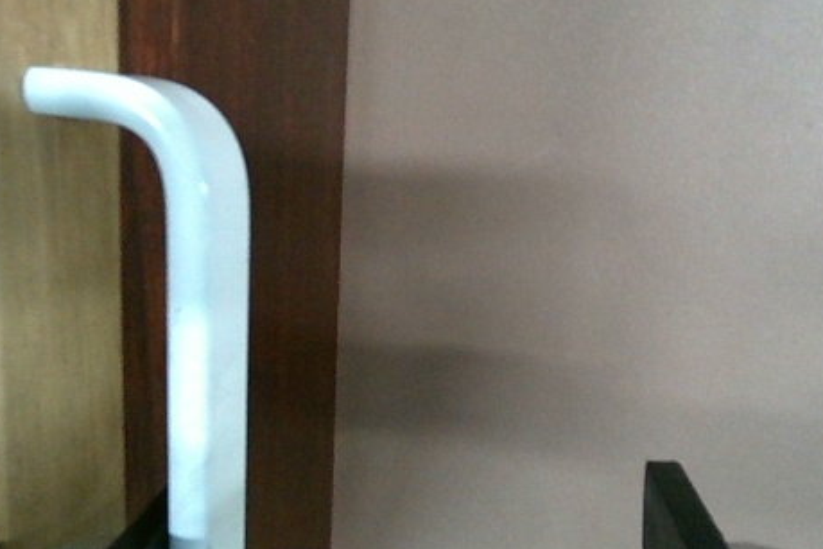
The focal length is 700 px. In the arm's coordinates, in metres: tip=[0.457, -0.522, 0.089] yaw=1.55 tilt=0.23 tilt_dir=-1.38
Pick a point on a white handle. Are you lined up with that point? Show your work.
White handle: at (187, 135)
Going straight down, the gripper lands at: (515, 363)
Error right in the image ≈ -0.026 m
Error up in the image ≈ 0.084 m
Image right, in the arm's axes = (cos(yaw), sin(yaw)) = (cos(1.55), sin(1.55)) = (0.021, 1.000)
Image up, in the arm's axes = (-sin(yaw), cos(yaw)) = (-1.000, 0.021)
Move = error right * image right + error up * image up = -0.026 * (0.021, 1.000) + 0.084 * (-1.000, 0.021) = (-0.085, -0.024) m
Goal = tip + move = (0.457, -0.522) + (-0.085, -0.024) = (0.372, -0.546) m
Distance to move = sqrt((-0.085)^2 + (-0.024)^2) = 0.088 m
Lined up (within 0.02 m)? 0.088 >= 0.02, so no
